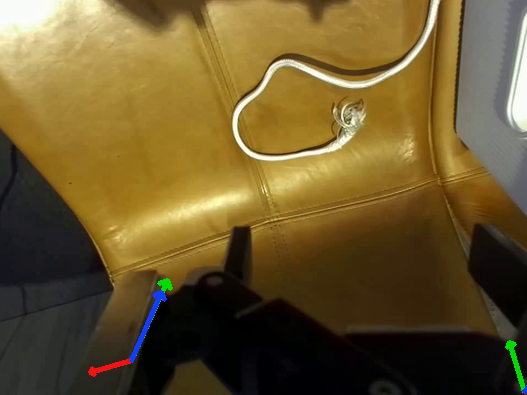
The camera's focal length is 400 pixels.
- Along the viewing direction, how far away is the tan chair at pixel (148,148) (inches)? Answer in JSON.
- {"estimate_in": 17.2}
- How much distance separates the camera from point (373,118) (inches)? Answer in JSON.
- {"estimate_in": 17.2}
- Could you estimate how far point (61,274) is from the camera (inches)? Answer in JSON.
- {"estimate_in": 59.6}
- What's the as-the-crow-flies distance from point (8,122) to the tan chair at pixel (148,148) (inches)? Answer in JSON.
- {"estimate_in": 4.9}
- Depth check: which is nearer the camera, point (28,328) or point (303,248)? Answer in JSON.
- {"estimate": "point (303,248)"}
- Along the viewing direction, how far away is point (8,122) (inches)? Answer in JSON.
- {"estimate_in": 15.6}
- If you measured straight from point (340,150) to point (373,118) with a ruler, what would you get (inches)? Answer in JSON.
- {"estimate_in": 2.0}
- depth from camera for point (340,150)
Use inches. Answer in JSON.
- {"estimate_in": 18.1}
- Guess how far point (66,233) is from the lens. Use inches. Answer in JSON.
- {"estimate_in": 55.5}
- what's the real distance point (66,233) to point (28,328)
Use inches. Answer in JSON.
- {"estimate_in": 18.5}
